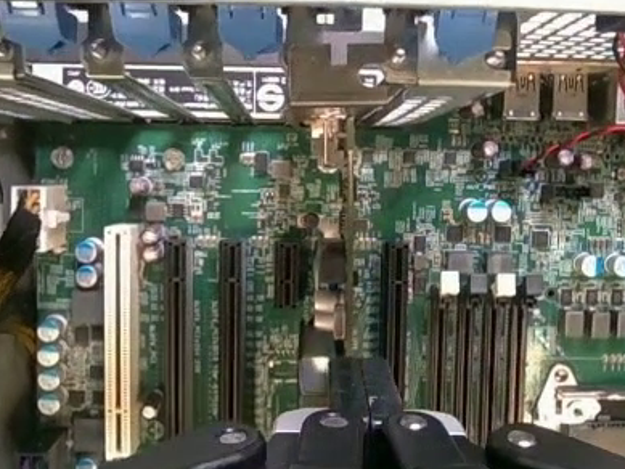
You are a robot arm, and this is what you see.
<question>Can you measure the point at (551, 367) to the point at (76, 206), in cm? Leave out the unit.</question>
<answer>19.4</answer>
<question>Judging from the image, how far is the point at (396, 161) from the point at (535, 108), in cm? Leave out the unit.</question>
<answer>5.4</answer>
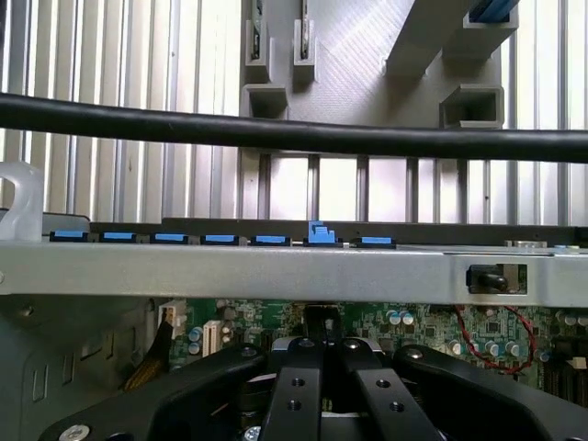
<question>Can you measure the point at (286, 98) to the point at (447, 163), in cm? Leave out the unit.</question>
<answer>13.8</answer>
<question>Judging from the image, how far is the point at (50, 83) from the point at (46, 30), in cm? Leave out the unit.</question>
<answer>4.5</answer>
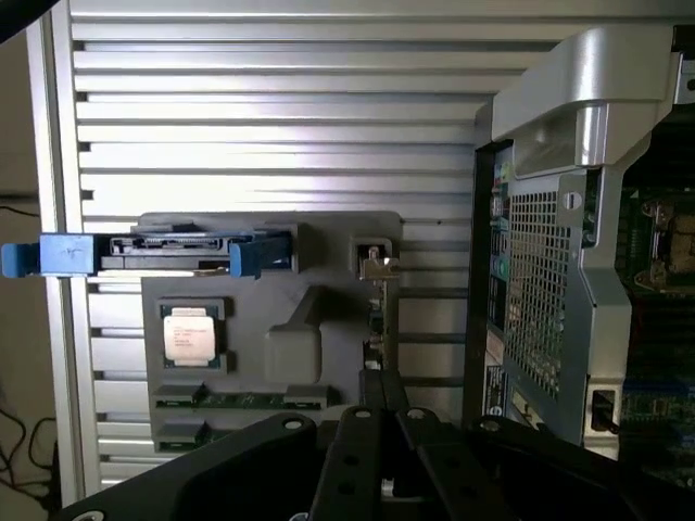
<question>Can you measure the point at (109, 149) to the point at (124, 92), in cm? Leave out the unit.</question>
<answer>4.8</answer>
<question>Judging from the image, how far is the point at (431, 240) from the point at (533, 87), in cm? Leave out the unit.</question>
<answer>15.8</answer>
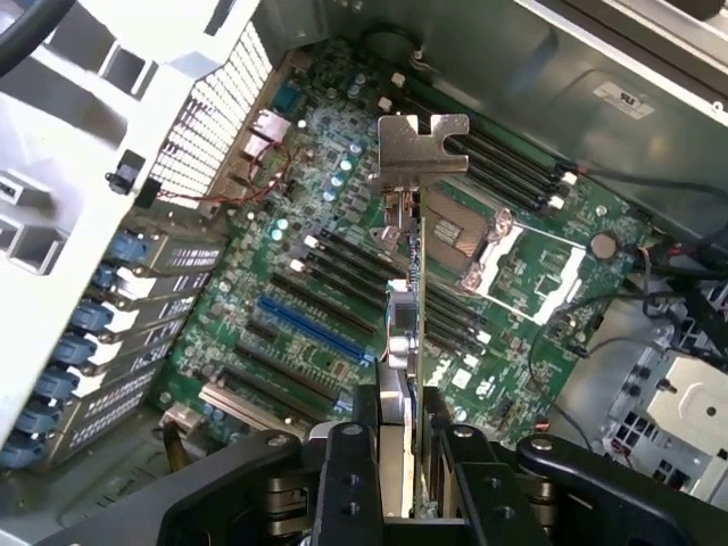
<question>Can you measure the point at (371, 243) to the point at (537, 197), in cm? Leave out the unit.</question>
<answer>13.1</answer>
<question>Judging from the image, how far is the point at (334, 449) from the point at (554, 199), in cm? Leave out the unit.</question>
<answer>29.0</answer>
